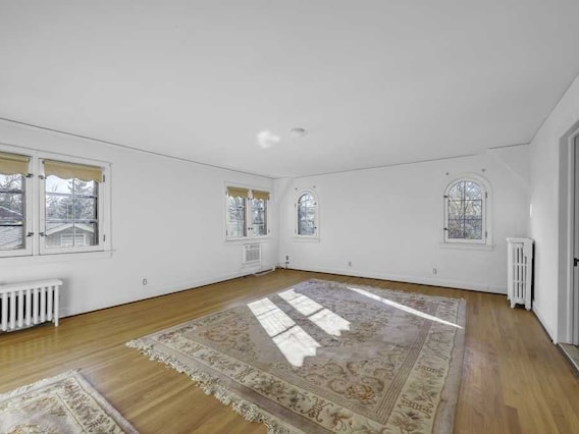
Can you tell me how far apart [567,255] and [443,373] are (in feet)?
6.37

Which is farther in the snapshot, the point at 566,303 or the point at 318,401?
the point at 566,303

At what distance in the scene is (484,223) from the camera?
528cm

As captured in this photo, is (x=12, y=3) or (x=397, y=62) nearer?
(x=12, y=3)

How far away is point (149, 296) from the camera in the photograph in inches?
187

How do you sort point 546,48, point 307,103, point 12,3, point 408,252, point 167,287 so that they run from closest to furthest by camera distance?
1. point 12,3
2. point 546,48
3. point 307,103
4. point 167,287
5. point 408,252

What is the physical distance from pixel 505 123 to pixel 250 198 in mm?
5050

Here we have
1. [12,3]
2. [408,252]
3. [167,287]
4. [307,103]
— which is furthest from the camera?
[408,252]

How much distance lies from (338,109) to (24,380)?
155 inches

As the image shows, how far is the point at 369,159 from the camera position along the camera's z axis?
564cm

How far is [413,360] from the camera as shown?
2.74 metres

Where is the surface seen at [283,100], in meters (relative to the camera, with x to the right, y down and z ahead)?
(-0.06, -1.20, 2.84)

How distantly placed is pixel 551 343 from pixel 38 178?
21.5 feet

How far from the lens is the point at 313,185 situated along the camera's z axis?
7.36 metres

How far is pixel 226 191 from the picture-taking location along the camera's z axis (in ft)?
20.8

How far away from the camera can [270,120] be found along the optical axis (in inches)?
134

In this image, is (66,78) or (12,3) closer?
(12,3)

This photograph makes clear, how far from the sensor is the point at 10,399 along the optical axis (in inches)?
79.0

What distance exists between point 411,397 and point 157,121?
12.5ft

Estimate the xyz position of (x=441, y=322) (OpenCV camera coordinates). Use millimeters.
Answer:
(1984, 1381, 3717)

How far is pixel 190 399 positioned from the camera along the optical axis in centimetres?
208

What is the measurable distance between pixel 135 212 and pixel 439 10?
473cm

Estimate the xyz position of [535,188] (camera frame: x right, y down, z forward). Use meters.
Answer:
(3.62, -0.42, 4.25)
